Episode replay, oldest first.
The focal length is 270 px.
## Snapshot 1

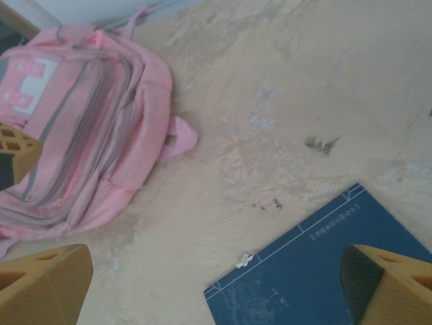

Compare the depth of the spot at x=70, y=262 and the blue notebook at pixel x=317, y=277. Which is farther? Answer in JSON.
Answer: {"estimate": "blue notebook at pixel x=317, y=277"}
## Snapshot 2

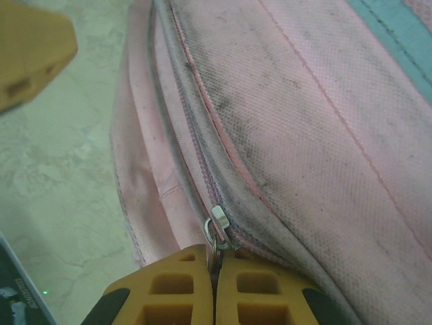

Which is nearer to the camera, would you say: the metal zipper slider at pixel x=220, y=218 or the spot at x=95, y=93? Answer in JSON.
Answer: {"estimate": "metal zipper slider at pixel x=220, y=218"}
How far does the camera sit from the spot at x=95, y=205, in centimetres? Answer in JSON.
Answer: {"estimate_cm": 25.7}
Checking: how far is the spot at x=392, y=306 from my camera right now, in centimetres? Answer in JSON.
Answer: {"estimate_cm": 6.4}
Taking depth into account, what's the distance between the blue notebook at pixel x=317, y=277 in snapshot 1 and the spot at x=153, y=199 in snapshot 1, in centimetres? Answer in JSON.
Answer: {"estimate_cm": 20.7}
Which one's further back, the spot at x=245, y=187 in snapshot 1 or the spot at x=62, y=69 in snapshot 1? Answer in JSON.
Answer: {"estimate": "spot at x=62, y=69 in snapshot 1"}
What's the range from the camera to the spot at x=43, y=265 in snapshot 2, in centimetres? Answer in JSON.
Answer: {"estimate_cm": 28.3}
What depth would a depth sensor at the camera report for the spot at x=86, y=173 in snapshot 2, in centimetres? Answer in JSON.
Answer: {"estimate_cm": 26.7}
